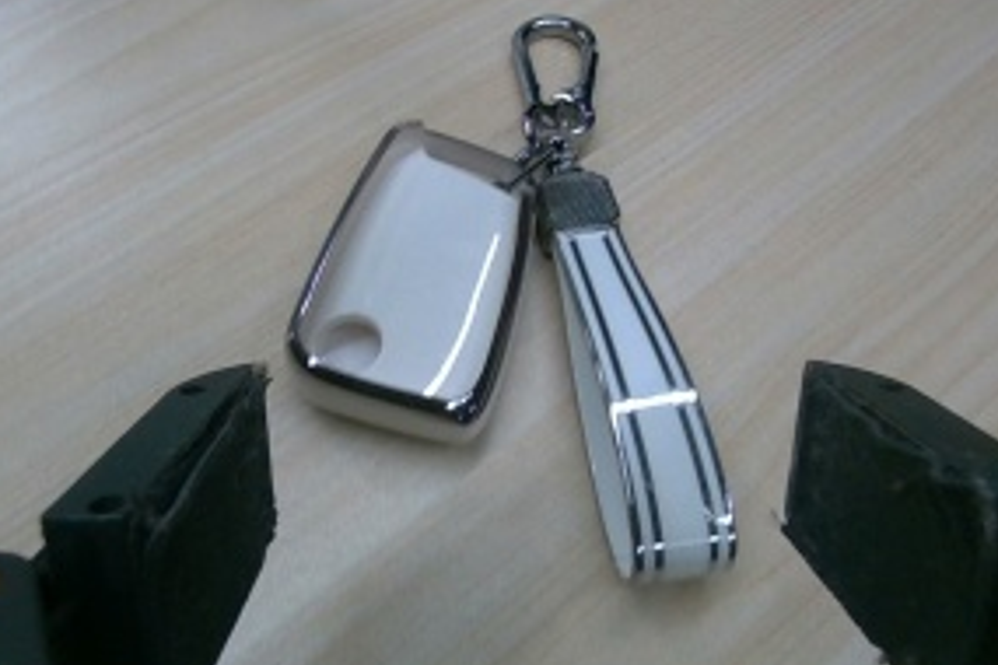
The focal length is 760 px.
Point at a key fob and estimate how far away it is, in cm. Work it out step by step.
Location: (404, 316)
Endpoints: (323, 251), (514, 310)
Size in the image = √((514 − 323)² + (310 − 251)²) = 200 px
Real size ≈ 4.0 cm
Distance from the camera = focal length × real size ÷ size in the image = 760 × 4.0 ÷ 200 = 15.2 cm
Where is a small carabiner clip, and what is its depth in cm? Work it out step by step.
Location: (562, 117)
Endpoints: (523, 87), (593, 87)
Size in the image = 593 − 523 = 70 px
Real size ≈ 1.7 cm
Distance from the camera = focal length × real size ÷ size in the image = 760 × 1.7 ÷ 70 = 18.5 cm
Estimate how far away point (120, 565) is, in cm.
6.5
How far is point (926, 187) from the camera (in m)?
0.18
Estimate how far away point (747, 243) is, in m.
0.17
